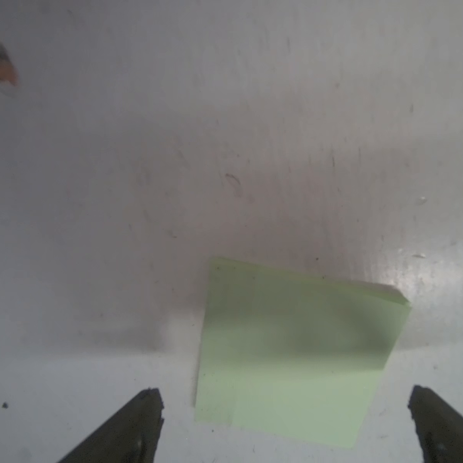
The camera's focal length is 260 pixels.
- width of the green sticky note located at (299, 340) in scene: 0.082 meters
- sensor-to-green sticky note located at (299, 340) distance: 0.112 meters
